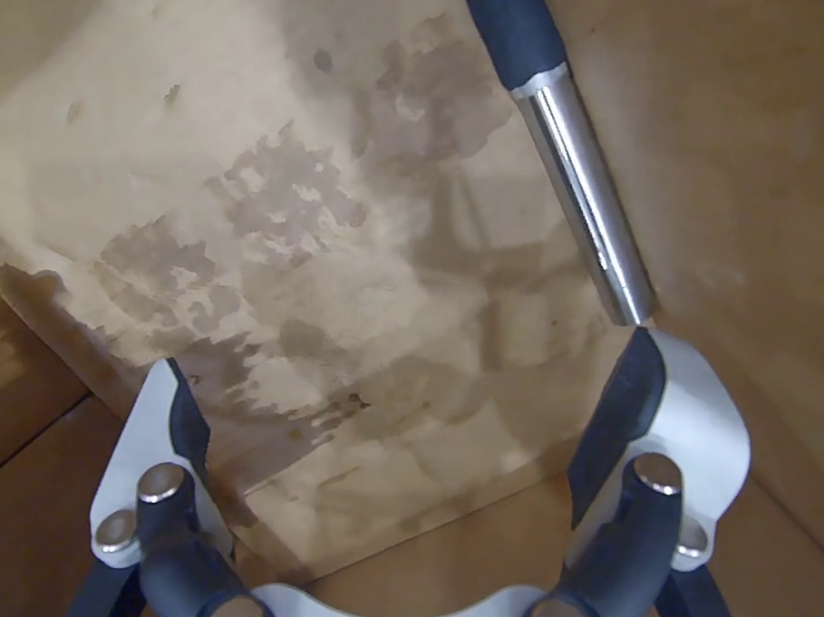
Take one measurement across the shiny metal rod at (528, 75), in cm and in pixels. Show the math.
True span ≈ 2.1 cm
Endpoints: (504, 87), (567, 58)
Span in the image = √((567 - 504)² + (87 - 58)²) = 69 px
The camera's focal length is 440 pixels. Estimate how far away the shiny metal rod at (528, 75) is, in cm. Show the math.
Distance from the camera = focal length · true span / span in the image = 440 · 2.1 / 69 = 13.4 cm
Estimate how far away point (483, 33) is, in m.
0.13
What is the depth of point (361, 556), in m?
0.22
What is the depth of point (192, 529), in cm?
7.6
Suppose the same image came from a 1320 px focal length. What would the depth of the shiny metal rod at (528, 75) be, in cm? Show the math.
Distance from the camera = focal length · true span / span in the image = 1320 · 2.1 / 69 = 40.2 cm
